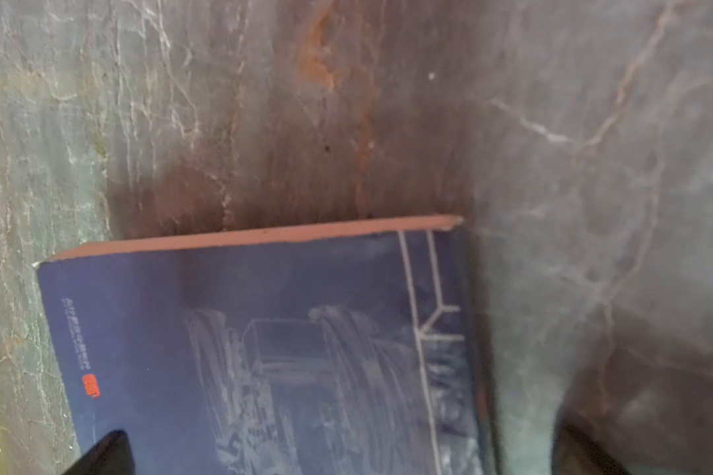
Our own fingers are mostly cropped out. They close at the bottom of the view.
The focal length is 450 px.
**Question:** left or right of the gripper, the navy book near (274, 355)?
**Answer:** left

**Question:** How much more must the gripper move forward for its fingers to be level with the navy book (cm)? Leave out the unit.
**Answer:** 1.8

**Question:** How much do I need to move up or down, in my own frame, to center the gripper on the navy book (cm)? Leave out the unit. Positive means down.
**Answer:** -1.0

